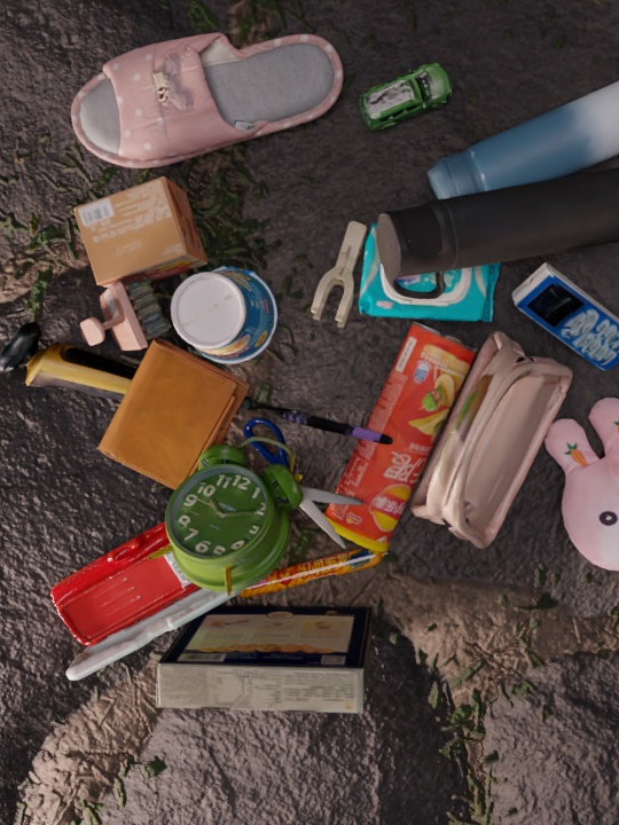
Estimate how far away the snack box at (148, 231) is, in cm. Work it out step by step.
Opposite edges: (86, 253), (193, 217)
True size parallel to the image plane ~ 11.0 cm
Apparent size = sqrt((193 - 86)**2 + (253 - 217)**2) = 113 px
Focal length ~ 1050 px
Depth = focal length * true size / apparent size = 1050 * 11.0 / 113 = 102.2 cm
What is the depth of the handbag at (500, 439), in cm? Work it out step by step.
Opposite edges: (544, 358), (455, 536)
True size parallel to the image plane ~ 17.5 cm
Apparent size = sqrt((544 - 455)**2 + (536 - 358)**2) = 199 px
Depth = focal length * true size / apparent size = 1050 * 17.5 / 199 = 92.3 cm
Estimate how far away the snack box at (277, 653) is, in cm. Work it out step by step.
Opposite edges: (159, 660), (365, 665)
True size parallel to the image plane ~ 19.3 cm
Apparent size = sqrt((365 - 159)**2 + (665 - 660)**2) = 206 px
Depth = focal length * true size / apparent size = 1050 * 19.3 / 206 = 98.4 cm
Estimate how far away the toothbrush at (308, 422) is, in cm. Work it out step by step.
Opposite edges: (243, 402), (392, 442)
True size parallel to the image plane ~ 15.0 cm
Apparent size = sqrt((392 - 243)**2 + (442 - 402)**2) = 154 px
Depth = focal length * true size / apparent size = 1050 * 15.0 / 154 = 102.3 cm
